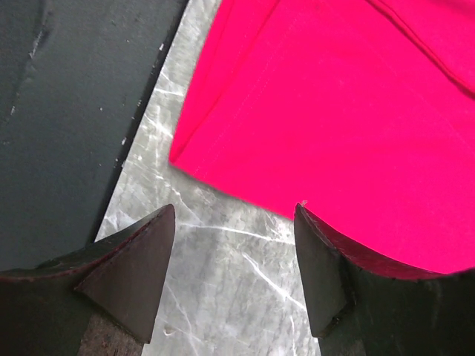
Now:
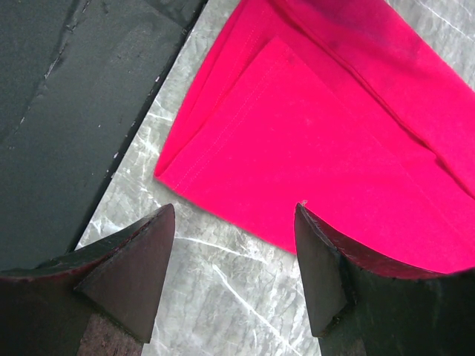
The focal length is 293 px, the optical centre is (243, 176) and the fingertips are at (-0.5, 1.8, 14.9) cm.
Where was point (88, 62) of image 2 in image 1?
[78, 33]
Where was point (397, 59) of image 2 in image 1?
out of view
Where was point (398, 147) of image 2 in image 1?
[447, 104]
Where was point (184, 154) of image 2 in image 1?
[200, 134]
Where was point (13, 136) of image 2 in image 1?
[6, 129]
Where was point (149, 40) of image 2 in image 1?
out of view
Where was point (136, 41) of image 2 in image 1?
[132, 2]
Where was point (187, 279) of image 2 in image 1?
[216, 269]
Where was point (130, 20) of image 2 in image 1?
out of view
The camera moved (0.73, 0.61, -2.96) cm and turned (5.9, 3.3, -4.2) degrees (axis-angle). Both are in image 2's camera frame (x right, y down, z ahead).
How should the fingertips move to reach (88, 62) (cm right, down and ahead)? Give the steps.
Same point in image 1: (78, 33)
Lens distortion: small
Corrected for the turn = (78, 33) rotated by (-5.9, -3.3, 4.2) degrees = (73, 53)
Parallax in x = 73 - 88 = -15 px
Pixels from centre = 73 - 243 = -170 px
Depth = (focal length * move right - pixels from centre * move ahead) / parallax = (293 * 0.73 - (-170) * (-2.96)) / (-15) = (213.89 - 503.2) / (-15) = -289.31 / (-15) = 19.3 cm
Right of the camera = (x - centre x) * depth / focal length = (88 - 243) * 19.3 / 293 = -10.2 cm
Down from the camera = (y - centre y) * depth / focal length = (62 - 176) * 19.3 / 293 = -7.5 cm
From the fingertips = (right, down, depth) - fingertips = (-10.2, -7.5, 19.3) - (-0.5, 1.8, 14.9) = (-9.7, -9.3, 4.4) cm
Would closing now pinch that exact spot? no
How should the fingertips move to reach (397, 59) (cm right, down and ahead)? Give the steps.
Same point in image 1: out of view, so can't triangulate
Estimated depth: about 27.4 cm
Right of the camera: about 14.6 cm
Down from the camera: about -11.1 cm
From the fingertips = (right, down, depth) - fingertips = (14.6, -11.1, 27.4) - (-0.5, 1.8, 14.9) = (15.1, -12.9, 12.5) cm
Would closing now pinch that exact spot? no
